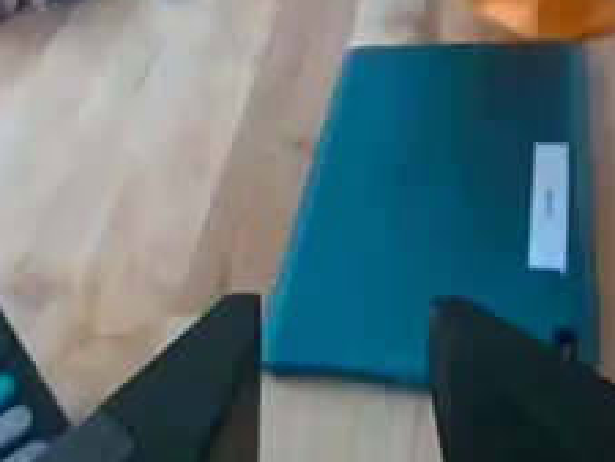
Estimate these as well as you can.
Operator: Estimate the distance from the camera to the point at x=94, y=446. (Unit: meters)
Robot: 0.068
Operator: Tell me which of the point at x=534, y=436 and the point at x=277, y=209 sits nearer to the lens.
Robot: point at x=534, y=436
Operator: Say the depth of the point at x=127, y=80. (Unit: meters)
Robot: 0.463
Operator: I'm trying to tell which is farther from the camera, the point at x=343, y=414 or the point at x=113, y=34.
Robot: point at x=113, y=34
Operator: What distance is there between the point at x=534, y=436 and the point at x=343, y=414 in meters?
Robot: 0.220
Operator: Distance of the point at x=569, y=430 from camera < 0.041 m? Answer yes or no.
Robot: No.
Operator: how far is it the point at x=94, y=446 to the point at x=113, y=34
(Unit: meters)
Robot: 0.462
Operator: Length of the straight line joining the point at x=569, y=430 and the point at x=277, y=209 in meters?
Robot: 0.299
